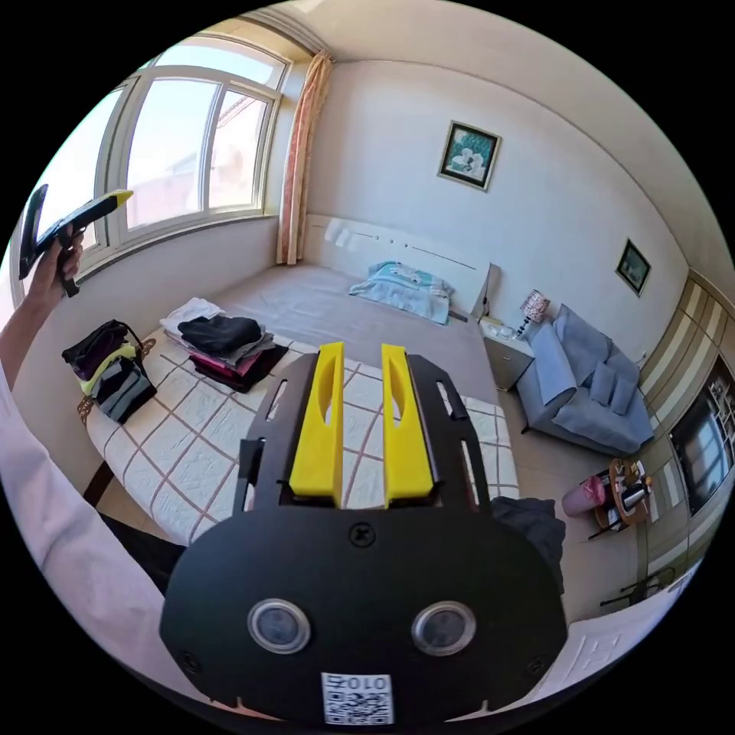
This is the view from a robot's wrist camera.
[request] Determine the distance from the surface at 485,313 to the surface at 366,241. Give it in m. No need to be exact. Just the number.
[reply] 1.6
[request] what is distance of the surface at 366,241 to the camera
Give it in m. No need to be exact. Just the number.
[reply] 2.1
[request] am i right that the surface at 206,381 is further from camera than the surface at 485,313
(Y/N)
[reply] N
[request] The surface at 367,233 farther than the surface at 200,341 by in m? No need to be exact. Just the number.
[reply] 1.4
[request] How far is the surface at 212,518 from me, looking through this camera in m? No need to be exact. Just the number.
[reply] 0.4
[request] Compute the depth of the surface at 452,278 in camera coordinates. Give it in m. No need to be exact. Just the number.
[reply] 2.1
